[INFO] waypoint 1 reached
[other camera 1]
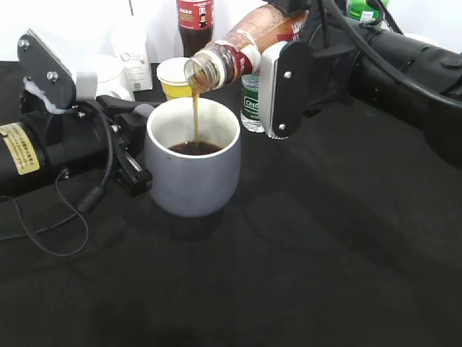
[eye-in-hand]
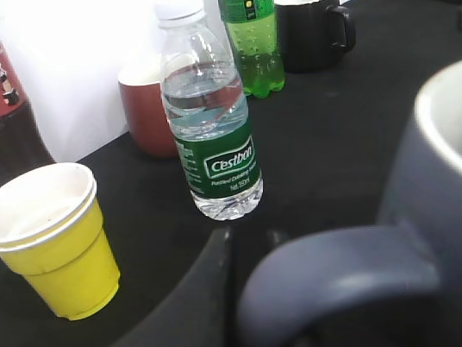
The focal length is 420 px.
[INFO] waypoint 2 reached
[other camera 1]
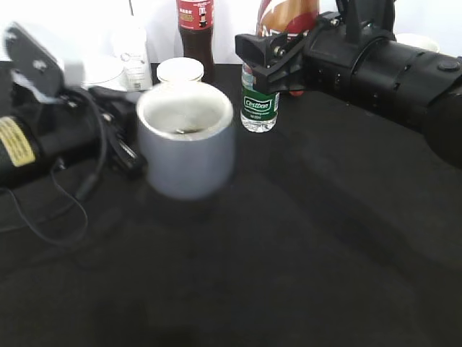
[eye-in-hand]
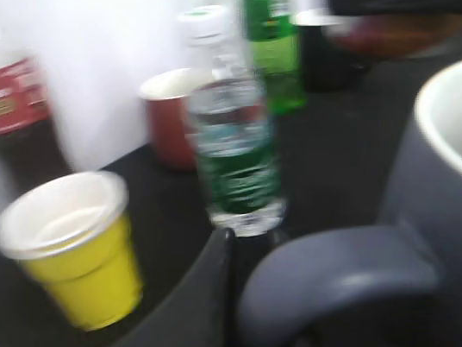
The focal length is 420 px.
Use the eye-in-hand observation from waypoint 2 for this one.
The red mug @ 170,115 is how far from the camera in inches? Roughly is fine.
15 in

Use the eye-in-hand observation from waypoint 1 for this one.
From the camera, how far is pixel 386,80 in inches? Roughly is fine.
17 in

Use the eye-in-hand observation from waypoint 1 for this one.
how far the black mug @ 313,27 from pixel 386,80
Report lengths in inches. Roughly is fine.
4 in

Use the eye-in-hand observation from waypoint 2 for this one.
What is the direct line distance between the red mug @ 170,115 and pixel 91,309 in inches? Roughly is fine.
7 in

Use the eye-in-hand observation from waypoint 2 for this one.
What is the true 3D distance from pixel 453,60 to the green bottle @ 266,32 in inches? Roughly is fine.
10 in

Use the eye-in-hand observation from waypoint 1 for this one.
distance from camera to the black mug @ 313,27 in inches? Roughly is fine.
18 in

